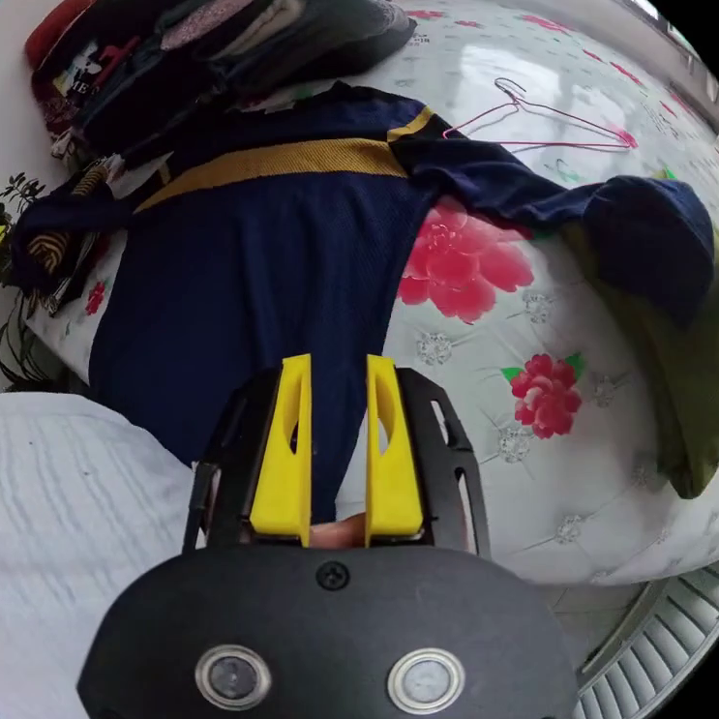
<question>Please tell me the depth of the navy sweater at pixel <263, 269> as seen from the camera. I need it in meters.</question>
<answer>~0.288 meters</answer>
<question>Depth of the point at <336, 337> from the viewer? I need it in meters.</question>
<answer>~0.262 meters</answer>
